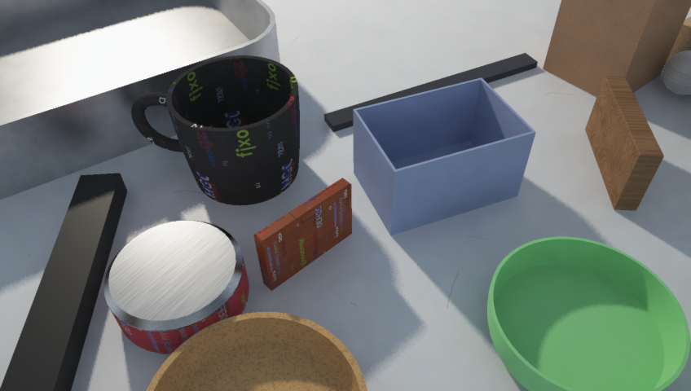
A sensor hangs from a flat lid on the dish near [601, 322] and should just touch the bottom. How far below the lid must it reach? 2.3 cm
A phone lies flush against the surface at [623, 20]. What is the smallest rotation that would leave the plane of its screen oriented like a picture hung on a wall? 0 deg
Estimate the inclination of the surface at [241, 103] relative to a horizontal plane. 86 deg
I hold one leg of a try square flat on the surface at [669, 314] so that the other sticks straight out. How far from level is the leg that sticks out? 4 deg
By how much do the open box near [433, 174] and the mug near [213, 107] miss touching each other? 4.0 cm
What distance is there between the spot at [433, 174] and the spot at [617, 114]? 15.9 cm
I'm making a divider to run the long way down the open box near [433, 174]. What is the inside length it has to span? 10.4 cm
